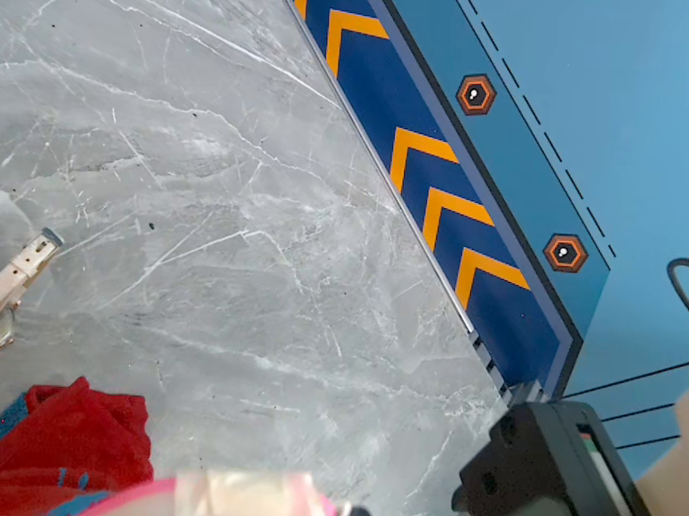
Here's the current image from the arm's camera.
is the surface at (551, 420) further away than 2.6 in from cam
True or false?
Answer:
True
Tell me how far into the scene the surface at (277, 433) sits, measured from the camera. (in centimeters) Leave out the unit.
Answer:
39.1
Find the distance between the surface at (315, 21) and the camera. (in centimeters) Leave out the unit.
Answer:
70.0
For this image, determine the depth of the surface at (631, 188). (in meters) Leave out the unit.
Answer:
0.561
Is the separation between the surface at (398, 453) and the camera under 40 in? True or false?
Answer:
True
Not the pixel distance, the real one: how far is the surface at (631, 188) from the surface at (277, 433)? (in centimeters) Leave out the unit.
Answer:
42.7
